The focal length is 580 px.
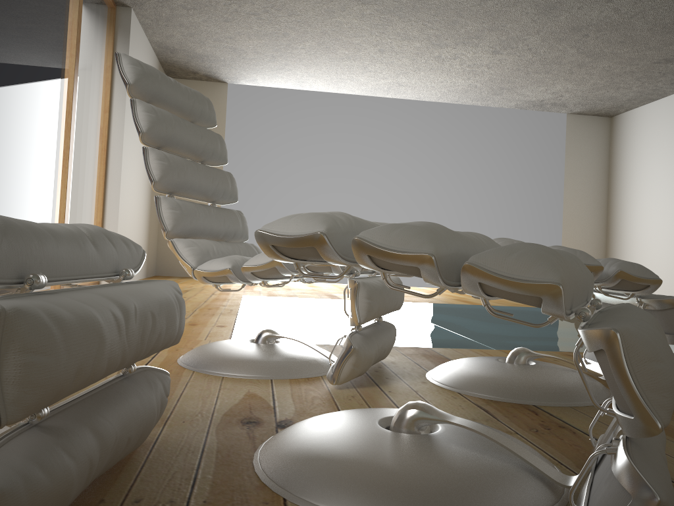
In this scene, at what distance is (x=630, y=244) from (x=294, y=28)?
200 inches

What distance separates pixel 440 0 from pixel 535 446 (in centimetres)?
422

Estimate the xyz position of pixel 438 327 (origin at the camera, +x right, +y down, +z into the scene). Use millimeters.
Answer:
(556, 501, 3190)

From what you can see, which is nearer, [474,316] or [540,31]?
[474,316]

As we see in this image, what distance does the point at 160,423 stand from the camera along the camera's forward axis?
1.21 m

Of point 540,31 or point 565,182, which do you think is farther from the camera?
point 565,182

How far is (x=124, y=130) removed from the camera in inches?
201

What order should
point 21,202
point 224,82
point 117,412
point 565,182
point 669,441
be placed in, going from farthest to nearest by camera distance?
point 565,182 → point 224,82 → point 21,202 → point 669,441 → point 117,412

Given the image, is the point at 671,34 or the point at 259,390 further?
the point at 671,34

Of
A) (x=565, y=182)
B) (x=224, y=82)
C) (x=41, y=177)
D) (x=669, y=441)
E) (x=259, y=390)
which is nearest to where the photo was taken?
(x=669, y=441)

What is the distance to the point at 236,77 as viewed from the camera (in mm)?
7067

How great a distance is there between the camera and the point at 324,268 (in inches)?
64.2

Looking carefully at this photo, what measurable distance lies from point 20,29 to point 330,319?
2.34 m

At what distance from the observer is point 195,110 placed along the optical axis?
7.11ft

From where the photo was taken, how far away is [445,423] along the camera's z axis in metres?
1.00

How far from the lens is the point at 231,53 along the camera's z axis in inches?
244

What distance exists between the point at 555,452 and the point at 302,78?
631cm

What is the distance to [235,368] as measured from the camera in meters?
1.70

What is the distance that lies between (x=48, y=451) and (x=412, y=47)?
5621 mm

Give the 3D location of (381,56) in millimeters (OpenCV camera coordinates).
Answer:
(462, -1861, 6067)

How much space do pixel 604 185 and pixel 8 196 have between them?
731cm

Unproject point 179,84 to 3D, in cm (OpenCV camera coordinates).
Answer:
(-56, -54, 209)

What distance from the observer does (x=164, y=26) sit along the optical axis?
5552mm
